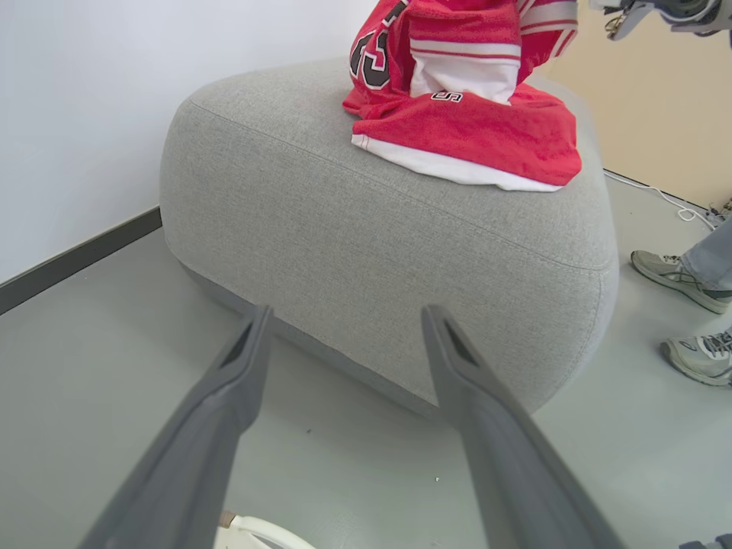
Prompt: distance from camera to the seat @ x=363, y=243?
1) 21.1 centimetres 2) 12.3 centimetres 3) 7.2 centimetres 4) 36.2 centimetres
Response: 4

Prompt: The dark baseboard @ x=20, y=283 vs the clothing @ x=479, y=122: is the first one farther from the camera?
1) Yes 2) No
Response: 1

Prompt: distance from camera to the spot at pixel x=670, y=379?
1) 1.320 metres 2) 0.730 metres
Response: 2

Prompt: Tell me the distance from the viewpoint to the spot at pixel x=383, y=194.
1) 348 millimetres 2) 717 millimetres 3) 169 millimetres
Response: 1

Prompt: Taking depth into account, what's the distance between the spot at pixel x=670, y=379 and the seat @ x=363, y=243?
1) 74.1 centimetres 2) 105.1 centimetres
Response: 1

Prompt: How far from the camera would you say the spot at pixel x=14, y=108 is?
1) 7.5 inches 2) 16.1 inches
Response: 2

